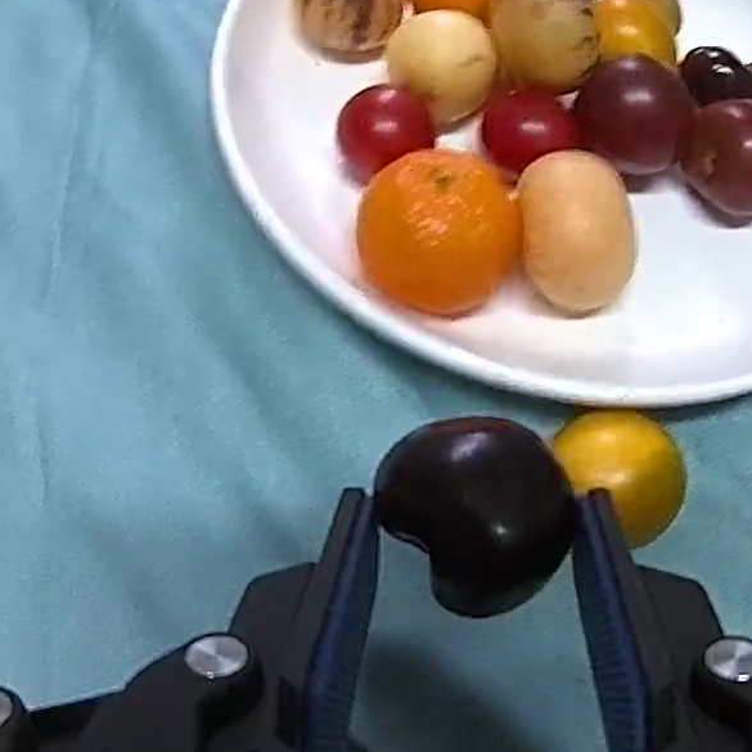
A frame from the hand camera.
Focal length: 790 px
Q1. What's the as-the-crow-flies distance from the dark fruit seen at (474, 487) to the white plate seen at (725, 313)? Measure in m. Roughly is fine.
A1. About 0.16 metres apart.

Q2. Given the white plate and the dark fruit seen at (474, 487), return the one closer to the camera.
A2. The dark fruit, by the look of it.

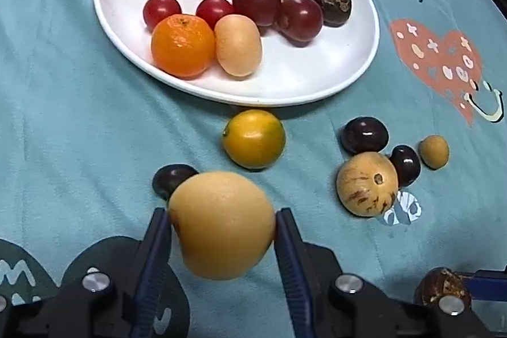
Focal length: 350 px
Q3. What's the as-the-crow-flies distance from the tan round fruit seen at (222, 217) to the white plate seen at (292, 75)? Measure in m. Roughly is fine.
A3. About 0.19 metres apart.

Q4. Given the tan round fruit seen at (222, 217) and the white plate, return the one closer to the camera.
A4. The tan round fruit, by the look of it.

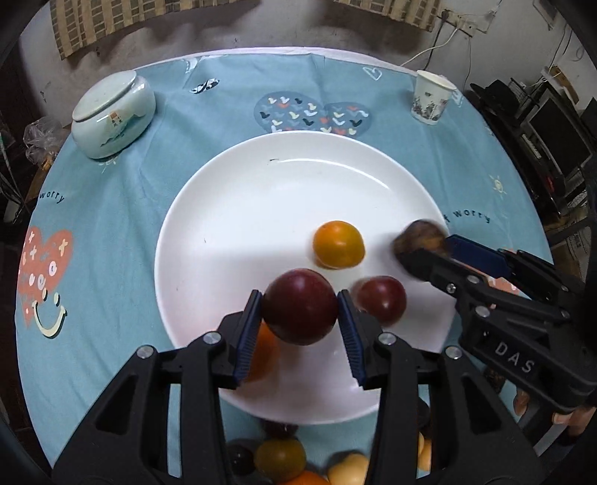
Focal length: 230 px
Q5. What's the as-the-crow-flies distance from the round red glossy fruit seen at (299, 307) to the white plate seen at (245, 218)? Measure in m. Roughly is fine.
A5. About 0.12 metres apart.

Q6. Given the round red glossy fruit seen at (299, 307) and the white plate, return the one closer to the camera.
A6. The round red glossy fruit, by the look of it.

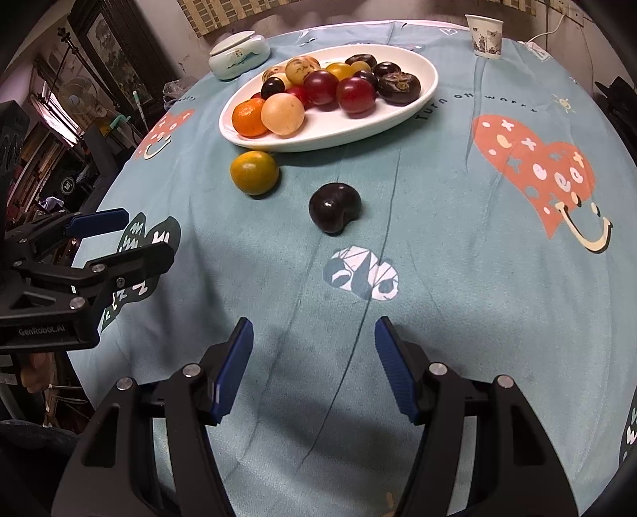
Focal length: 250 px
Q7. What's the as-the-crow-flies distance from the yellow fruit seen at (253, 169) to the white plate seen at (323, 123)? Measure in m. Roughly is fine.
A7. About 0.09 metres apart.

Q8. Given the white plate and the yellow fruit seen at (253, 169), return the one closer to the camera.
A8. The yellow fruit, by the look of it.

